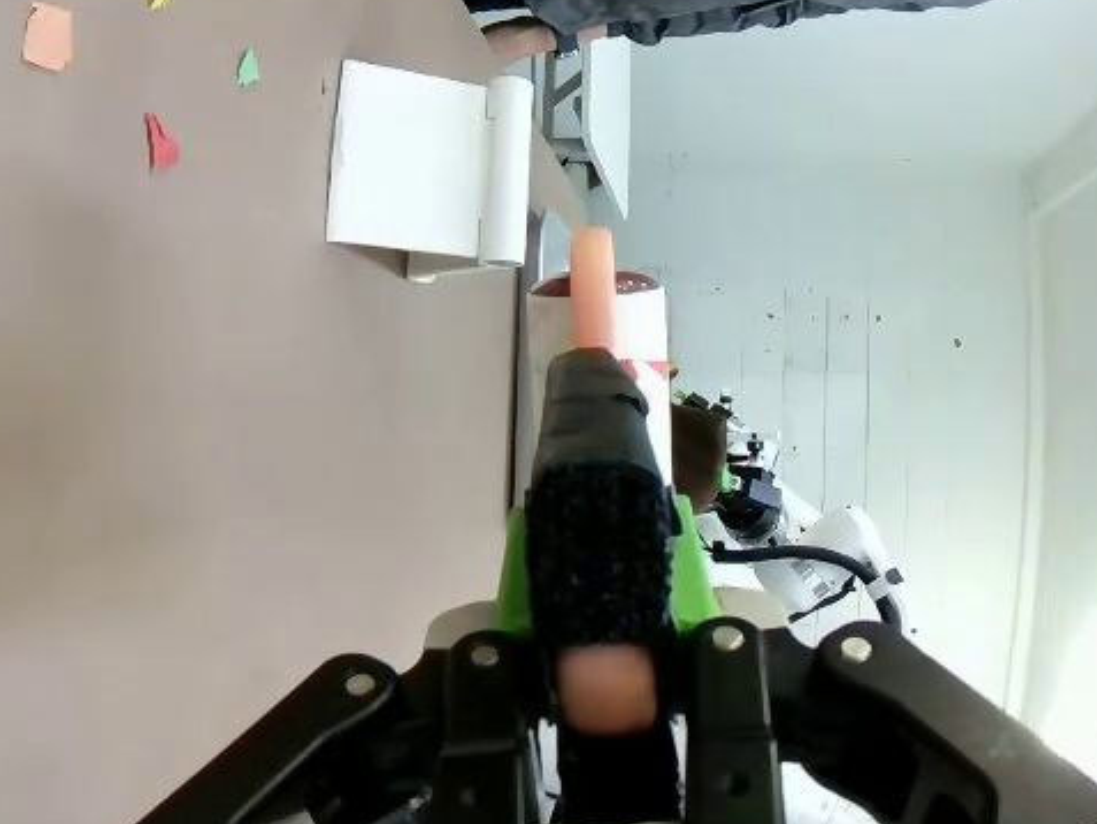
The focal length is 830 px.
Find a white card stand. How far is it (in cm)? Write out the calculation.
Pixel: (433, 153)
Edges: (333, 166), (528, 181)
Apparent size = sqrt((528 - 333)^2 + (181 - 166)^2) = 196 px
Real size: about 10.9 cm
Distance from the camera = focal length * real size / apparent size = 830 * 10.9 / 196 = 46.2 cm
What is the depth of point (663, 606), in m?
0.11
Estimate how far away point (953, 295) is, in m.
4.22
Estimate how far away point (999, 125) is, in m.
3.73
